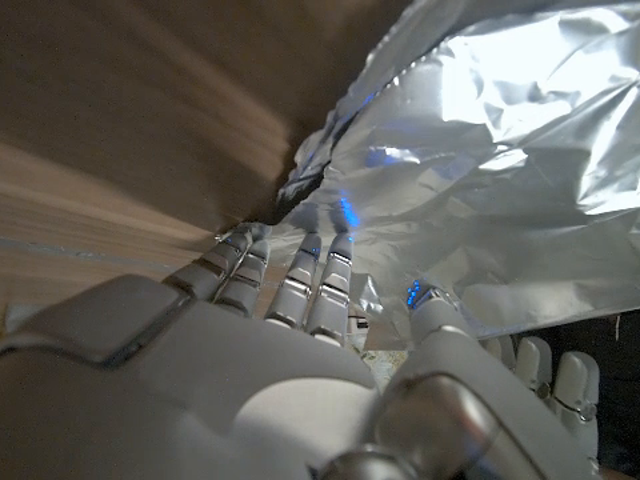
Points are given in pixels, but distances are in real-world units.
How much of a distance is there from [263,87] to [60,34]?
49 millimetres

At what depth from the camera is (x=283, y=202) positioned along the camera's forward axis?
14.5cm

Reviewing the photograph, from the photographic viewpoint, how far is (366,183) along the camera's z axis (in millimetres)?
122

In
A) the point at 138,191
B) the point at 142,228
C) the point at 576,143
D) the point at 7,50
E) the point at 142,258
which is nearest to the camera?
the point at 7,50

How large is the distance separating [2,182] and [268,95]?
0.121 metres

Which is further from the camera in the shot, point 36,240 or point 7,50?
point 36,240

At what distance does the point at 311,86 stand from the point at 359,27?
2.0cm

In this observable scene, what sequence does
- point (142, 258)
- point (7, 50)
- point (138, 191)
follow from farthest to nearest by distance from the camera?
point (142, 258) → point (138, 191) → point (7, 50)

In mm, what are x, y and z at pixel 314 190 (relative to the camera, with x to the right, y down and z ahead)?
(-3, -20, 128)

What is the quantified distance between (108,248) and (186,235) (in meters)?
0.062

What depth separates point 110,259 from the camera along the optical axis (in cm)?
21.6

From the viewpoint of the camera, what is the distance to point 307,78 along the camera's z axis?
0.285 ft

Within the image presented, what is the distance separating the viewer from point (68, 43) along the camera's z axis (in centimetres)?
6.9

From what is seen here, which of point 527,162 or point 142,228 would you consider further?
point 142,228

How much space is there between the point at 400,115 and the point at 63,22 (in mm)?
89

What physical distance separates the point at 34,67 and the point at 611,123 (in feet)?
0.557

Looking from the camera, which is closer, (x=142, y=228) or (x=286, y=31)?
(x=286, y=31)

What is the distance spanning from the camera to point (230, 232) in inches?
6.85

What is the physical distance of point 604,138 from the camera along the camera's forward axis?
107 millimetres

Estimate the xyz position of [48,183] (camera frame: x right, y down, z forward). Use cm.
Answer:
(-11.6, -2.2, 11.9)

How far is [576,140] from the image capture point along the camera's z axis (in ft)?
0.353

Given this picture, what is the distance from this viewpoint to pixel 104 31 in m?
0.068

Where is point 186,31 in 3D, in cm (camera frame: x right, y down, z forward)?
(-3.2, -4.6, 7.0)
